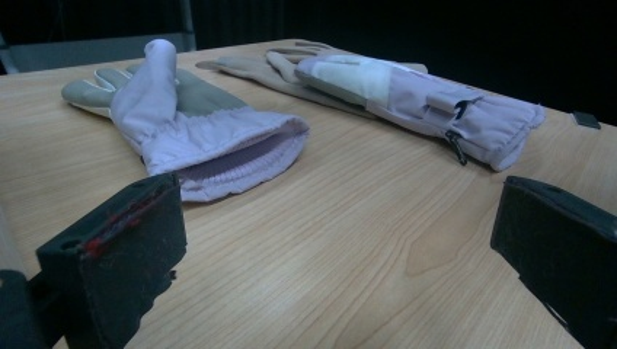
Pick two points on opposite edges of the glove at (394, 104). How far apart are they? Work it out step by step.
Real size ≈ 22.6 cm
Opposite edges: (297, 76), (524, 141)
Apparent size = √((524 - 297)² + (141 - 76)²) = 236 px
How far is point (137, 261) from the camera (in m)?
0.068
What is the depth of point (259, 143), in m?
0.231
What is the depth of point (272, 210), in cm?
20.0
